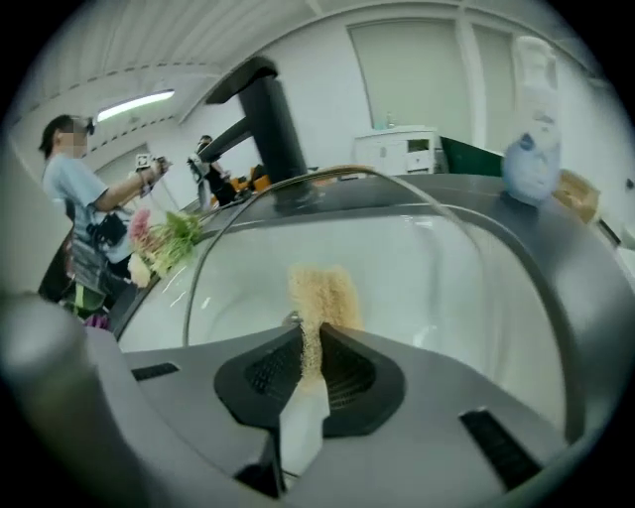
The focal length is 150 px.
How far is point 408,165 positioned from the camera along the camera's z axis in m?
1.562

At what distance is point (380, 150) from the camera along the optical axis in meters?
1.567

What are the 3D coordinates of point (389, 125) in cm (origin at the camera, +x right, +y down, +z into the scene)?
(97.2, -173.5, 158.4)

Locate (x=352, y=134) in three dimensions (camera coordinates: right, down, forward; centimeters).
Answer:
(52.1, -179.1, 191.8)

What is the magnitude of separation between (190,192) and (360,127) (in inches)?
156.64

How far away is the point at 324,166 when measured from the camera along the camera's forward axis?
7.825 ft

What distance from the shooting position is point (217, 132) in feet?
7.603

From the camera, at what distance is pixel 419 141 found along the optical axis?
134.7 centimetres

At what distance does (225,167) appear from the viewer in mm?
2877

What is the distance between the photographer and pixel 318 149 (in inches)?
87.19

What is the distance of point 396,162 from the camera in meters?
1.601

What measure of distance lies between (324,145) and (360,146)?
797 mm

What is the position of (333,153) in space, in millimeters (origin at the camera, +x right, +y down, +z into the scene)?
(251, -1616, 2197)

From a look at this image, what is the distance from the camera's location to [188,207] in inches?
116.26
